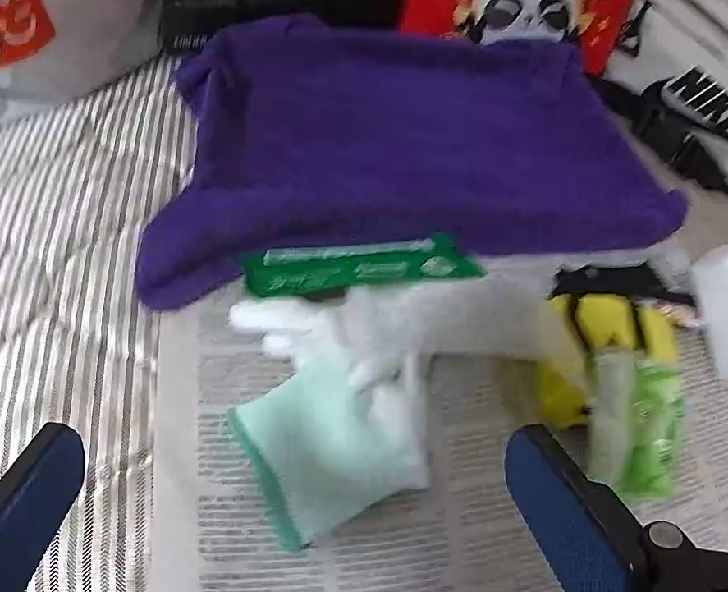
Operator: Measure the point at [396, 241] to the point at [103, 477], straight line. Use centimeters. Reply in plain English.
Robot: Measured in 3D, the distance from the point at [396, 241] to the point at [103, 477] is 20.2 centimeters.
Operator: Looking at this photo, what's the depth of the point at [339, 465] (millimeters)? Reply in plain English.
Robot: The camera is separated from the point at [339, 465] by 205 millimeters.
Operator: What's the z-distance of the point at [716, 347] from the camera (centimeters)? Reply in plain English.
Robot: The distance between the lens and the point at [716, 347] is 27.7 centimeters.
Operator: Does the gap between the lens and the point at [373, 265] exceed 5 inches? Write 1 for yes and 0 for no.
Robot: 1
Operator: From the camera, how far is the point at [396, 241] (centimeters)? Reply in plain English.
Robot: From the lens, the point at [396, 241] is about 29.3 centimeters away.
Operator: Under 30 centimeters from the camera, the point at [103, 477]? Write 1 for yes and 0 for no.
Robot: 1
